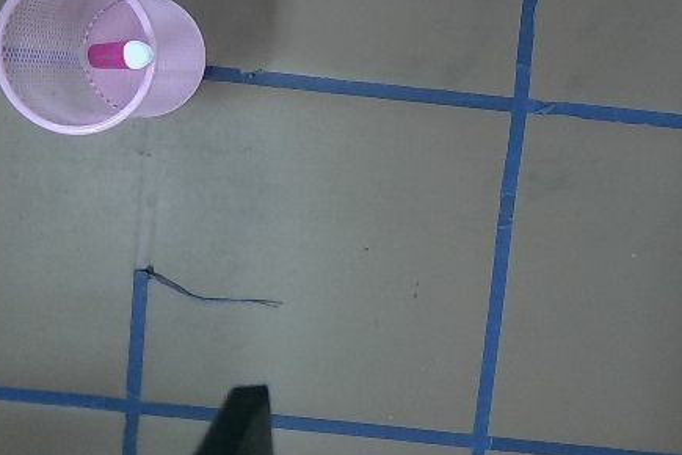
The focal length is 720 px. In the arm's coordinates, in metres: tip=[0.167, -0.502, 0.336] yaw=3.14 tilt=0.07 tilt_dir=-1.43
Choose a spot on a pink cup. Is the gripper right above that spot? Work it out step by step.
Pink cup: pixel (66, 10)
Spot straight below the gripper: (459, 207)
Gap right in the image ≈ -0.235 m
Gap up in the image ≈ 0.131 m
Image right, in the arm's axes = (cos(yaw), sin(yaw)) = (cos(3.14), sin(3.14)) = (-1.000, 0.002)
Image up, in the arm's axes = (-sin(yaw), cos(yaw)) = (-0.002, -1.000)
Move = gap right × image right + gap up × image up = -0.235 × (-1.000, 0.002) + 0.131 × (-0.002, -1.000) = (0.235, -0.131) m
Goal = tip + move = (0.167, -0.502) + (0.235, -0.131) = (0.402, -0.633) m
Distance to move = √(0.235² + (-0.131)²) = 0.269 m
Lined up (within 0.02 m)? 0.269 ≥ 0.02, so no
